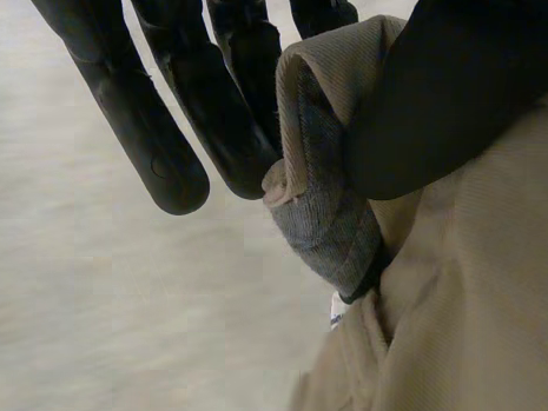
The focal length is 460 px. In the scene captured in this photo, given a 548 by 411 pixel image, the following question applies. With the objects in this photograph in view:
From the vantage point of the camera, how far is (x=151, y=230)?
0.60 meters

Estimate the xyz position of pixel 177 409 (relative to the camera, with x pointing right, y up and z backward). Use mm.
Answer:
(-114, -242, -554)

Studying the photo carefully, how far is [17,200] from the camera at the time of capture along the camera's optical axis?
22.70 inches

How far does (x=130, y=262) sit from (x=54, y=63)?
0.29m

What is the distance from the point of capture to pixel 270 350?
0.60 meters

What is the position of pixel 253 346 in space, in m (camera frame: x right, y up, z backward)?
(-0.025, -0.180, -0.592)

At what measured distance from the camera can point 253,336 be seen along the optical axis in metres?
0.60

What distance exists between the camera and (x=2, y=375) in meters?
0.53

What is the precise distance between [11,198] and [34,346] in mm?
179

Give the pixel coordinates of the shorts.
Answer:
(513, 355)

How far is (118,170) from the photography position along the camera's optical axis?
616 mm

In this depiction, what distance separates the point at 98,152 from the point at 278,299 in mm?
305

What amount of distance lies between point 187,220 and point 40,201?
0.18 m

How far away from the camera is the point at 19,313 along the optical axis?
1.786 ft

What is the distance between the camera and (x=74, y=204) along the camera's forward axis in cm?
59.1
